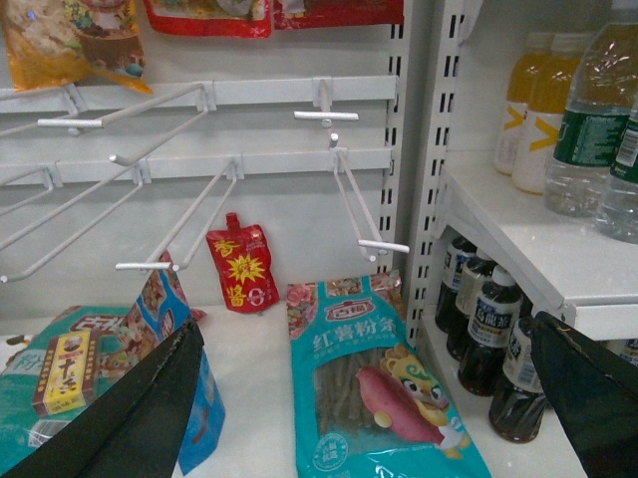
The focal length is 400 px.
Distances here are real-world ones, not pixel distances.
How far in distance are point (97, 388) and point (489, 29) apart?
0.682 meters

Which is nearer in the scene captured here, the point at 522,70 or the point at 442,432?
the point at 442,432

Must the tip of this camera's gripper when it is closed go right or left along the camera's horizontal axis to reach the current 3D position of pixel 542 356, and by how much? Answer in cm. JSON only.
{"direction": "right", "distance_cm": 4.3}

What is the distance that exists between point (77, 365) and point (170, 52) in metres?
0.422

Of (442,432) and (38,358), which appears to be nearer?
(442,432)

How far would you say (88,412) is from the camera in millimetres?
70

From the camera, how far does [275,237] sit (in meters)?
0.665

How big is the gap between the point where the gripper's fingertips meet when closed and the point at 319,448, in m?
0.403

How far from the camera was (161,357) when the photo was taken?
8.3 centimetres

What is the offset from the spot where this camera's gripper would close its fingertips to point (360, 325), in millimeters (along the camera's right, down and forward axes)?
(42, 89, 494)

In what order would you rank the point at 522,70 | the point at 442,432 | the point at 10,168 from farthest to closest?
the point at 10,168
the point at 522,70
the point at 442,432

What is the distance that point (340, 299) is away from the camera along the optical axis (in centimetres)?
67.0

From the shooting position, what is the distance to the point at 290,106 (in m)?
0.550

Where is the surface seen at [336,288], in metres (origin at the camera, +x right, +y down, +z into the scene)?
(0.018, 0.066, 0.701)

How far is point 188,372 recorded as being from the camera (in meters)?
0.091

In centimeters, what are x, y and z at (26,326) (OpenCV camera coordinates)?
(-50.7, 12.8, 67.4)

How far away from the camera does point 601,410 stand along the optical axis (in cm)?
7.8

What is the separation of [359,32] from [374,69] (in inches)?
2.01

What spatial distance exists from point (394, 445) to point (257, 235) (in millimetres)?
369

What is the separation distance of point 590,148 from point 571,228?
85 mm

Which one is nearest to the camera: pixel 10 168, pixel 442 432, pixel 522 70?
pixel 442 432

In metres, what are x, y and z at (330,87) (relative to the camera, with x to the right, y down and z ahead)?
(0.006, -0.217, 0.526)

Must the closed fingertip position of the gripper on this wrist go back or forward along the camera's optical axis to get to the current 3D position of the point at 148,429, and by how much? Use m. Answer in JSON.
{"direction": "back", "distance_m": 0.026}

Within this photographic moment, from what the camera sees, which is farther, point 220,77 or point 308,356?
point 308,356

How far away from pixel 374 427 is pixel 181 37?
527mm

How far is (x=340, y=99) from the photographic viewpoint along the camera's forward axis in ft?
1.761

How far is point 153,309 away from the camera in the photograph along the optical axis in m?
0.397
